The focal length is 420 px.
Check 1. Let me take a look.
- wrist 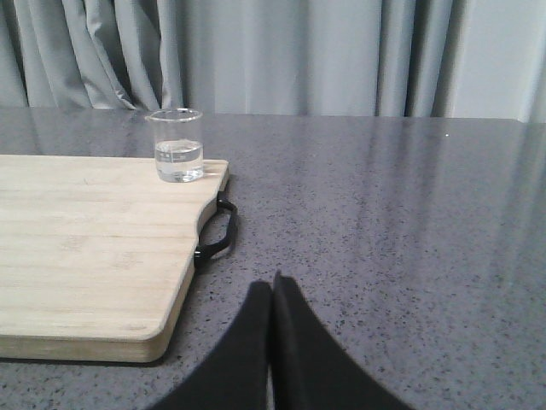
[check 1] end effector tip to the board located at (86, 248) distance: 0.206 meters
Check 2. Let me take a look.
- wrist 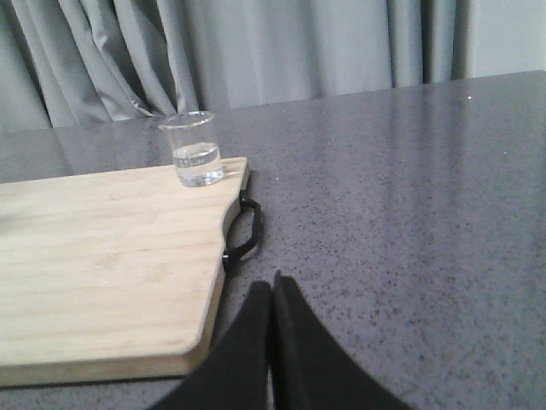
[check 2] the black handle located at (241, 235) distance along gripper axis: 0.210 meters
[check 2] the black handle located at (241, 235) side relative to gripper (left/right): left
